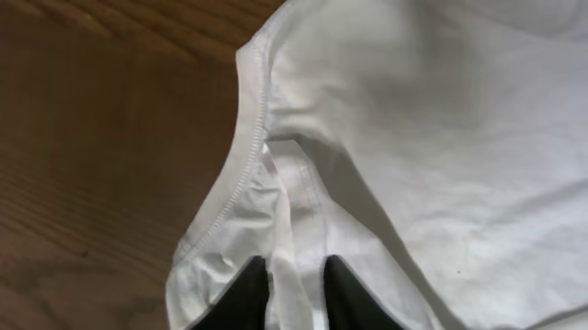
- Compute the lateral displacement of the white cloth at 405,168 from the center of the fingertips. In centimetres, please. Tell me briefly.
- About 8 cm to the right, I think.
- Tell me the along-axis distance from the gripper's tips to the white cloth at 405,168. In centimetres, please. Tell me briefly.
- 13 cm ahead.
